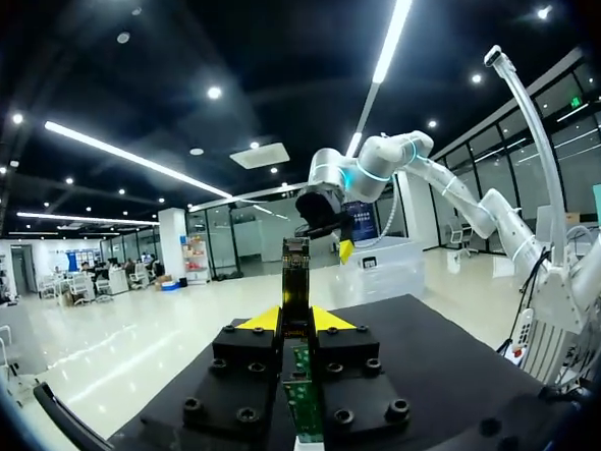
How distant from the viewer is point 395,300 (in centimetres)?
70.1

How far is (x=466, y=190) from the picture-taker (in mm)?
600

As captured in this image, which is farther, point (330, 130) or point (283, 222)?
point (283, 222)

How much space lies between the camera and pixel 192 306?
11.518ft

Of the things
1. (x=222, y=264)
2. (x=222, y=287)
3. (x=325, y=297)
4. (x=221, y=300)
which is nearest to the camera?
(x=325, y=297)

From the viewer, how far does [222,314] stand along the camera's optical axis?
10.006ft

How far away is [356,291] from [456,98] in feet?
11.096

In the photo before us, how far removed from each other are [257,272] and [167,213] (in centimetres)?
325.1

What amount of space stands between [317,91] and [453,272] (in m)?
3.669

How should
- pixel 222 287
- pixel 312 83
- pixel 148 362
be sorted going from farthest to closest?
pixel 222 287 > pixel 312 83 > pixel 148 362

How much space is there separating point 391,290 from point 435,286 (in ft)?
3.405

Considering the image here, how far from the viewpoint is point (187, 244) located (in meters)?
5.901

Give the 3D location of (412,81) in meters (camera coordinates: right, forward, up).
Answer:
(1.468, 2.079, 1.903)

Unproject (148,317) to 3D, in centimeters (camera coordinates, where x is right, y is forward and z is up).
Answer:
(-273.6, 287.4, -163.7)

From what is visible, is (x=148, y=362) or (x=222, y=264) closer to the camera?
(x=148, y=362)

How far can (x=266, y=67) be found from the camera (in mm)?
1800

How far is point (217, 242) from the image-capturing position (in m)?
5.736

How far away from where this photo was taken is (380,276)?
2335mm

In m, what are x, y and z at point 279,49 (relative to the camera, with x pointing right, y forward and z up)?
(-0.205, 1.558, 1.715)

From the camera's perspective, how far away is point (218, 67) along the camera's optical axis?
5.338 feet

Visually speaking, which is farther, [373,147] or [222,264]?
[222,264]

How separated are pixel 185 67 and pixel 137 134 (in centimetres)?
140.6

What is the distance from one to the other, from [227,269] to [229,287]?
840 mm
